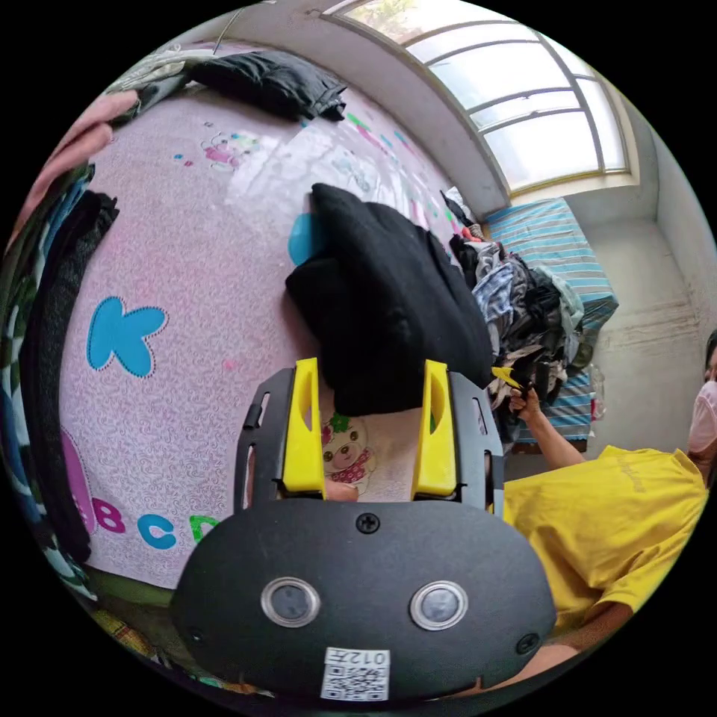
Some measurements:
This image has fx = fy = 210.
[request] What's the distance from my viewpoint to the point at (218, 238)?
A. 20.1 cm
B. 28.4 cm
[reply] A
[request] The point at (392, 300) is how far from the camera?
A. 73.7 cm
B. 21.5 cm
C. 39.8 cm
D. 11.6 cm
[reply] B
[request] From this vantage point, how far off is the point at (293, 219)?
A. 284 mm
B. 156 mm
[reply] A
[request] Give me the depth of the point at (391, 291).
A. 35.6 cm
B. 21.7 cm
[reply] B
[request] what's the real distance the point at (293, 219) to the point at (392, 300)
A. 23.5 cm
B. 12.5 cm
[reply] A
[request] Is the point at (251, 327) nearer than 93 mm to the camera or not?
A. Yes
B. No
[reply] B
